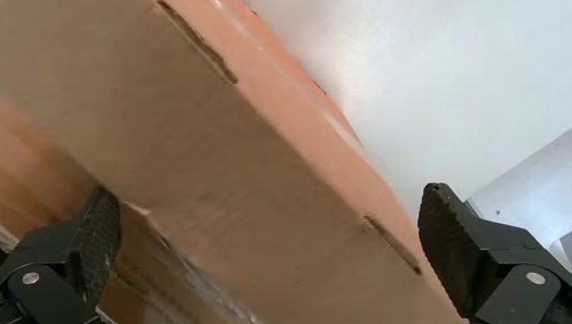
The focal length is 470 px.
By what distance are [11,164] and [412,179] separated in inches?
11.55

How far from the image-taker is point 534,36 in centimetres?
34.8

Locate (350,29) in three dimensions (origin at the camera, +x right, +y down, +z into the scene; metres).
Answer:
(0.042, -0.088, 0.324)

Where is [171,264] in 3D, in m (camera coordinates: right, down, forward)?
(-0.065, 0.058, 0.259)

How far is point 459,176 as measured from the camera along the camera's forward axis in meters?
0.393

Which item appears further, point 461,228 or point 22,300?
point 461,228

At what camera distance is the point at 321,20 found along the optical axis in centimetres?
31.7

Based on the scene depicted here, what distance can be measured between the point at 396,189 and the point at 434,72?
0.097 meters

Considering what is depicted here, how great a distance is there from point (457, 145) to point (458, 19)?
97 mm

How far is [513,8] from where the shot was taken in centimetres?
33.6

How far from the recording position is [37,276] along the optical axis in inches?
3.93

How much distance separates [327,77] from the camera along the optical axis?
13.28 inches

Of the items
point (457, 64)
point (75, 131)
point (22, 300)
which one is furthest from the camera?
point (457, 64)

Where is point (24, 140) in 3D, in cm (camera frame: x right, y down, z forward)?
(-12.3, -1.0, 21.0)

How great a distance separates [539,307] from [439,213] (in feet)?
0.174

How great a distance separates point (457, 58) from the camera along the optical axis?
1.137 ft

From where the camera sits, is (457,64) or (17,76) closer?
(17,76)

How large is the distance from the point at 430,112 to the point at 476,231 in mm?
242

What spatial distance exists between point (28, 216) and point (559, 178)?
79.2 cm

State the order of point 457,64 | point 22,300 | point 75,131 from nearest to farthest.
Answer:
1. point 22,300
2. point 75,131
3. point 457,64

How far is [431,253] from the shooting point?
15.6 cm

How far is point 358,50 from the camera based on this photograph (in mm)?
331
